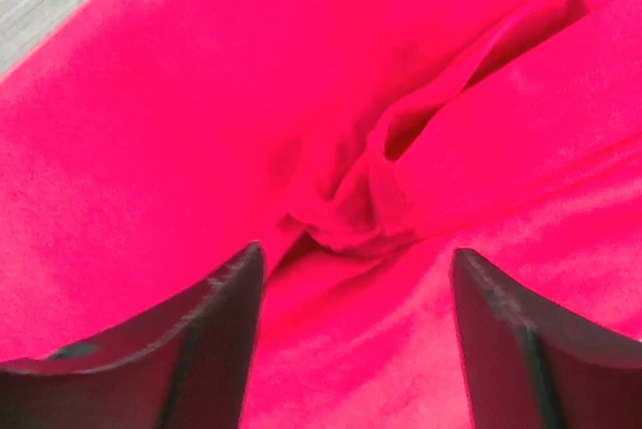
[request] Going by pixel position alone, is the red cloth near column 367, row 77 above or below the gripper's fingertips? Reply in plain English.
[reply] In the photo, the red cloth near column 367, row 77 is above the gripper's fingertips.
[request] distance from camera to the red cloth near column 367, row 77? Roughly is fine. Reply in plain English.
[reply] 0.17 m, roughly.
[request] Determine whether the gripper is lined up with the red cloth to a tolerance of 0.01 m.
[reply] No.
